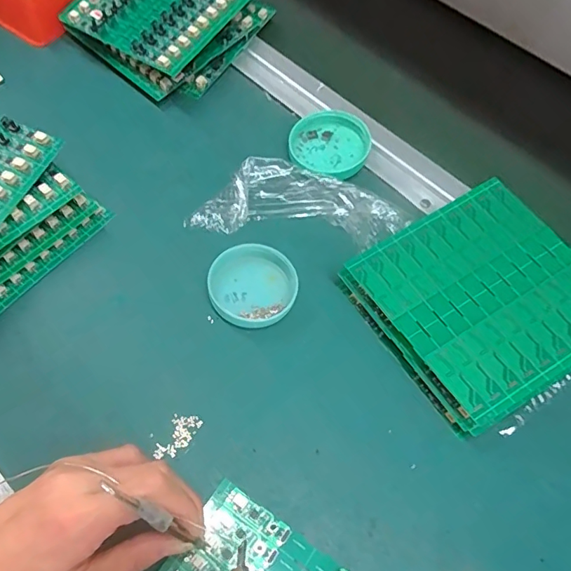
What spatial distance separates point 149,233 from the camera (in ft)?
1.209

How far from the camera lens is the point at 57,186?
340mm

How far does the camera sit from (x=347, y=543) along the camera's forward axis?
0.274m

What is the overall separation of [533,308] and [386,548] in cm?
18.5

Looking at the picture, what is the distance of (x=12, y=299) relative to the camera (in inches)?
12.77

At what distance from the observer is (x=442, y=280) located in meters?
0.346

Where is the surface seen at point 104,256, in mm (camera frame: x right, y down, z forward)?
(-143, -22, 356)

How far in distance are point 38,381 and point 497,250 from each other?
33.5 centimetres

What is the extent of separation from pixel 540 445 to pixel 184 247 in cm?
28.2

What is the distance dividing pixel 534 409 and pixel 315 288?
0.168 metres

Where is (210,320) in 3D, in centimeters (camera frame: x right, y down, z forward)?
(-5.6, 2.7, 33.6)

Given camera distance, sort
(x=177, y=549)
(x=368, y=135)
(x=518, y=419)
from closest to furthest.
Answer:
1. (x=177, y=549)
2. (x=518, y=419)
3. (x=368, y=135)

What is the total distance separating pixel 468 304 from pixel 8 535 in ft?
1.011

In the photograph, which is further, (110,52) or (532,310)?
(110,52)

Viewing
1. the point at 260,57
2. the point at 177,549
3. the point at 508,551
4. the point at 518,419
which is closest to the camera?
the point at 177,549

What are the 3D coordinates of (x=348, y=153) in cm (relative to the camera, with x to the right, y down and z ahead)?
(4.9, -10.8, 43.0)

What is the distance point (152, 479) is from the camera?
8.23 inches

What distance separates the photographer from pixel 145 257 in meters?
0.357

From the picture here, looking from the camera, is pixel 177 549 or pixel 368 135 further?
pixel 368 135

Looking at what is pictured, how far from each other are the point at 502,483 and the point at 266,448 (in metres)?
0.151

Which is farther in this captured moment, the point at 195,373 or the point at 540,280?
the point at 540,280

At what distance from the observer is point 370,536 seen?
0.913ft

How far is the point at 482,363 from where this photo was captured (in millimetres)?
319
